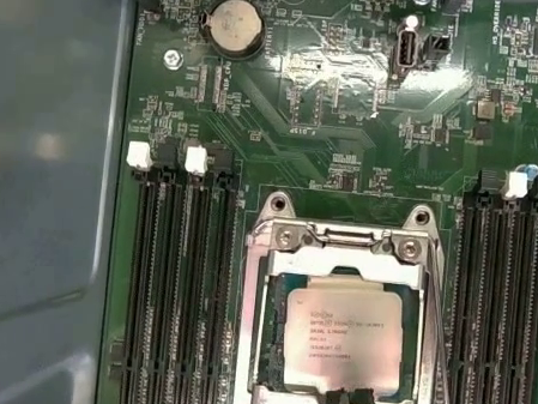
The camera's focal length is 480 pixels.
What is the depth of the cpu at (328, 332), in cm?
17.7
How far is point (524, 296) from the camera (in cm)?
18.1
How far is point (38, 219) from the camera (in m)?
0.138
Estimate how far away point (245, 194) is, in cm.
18.4
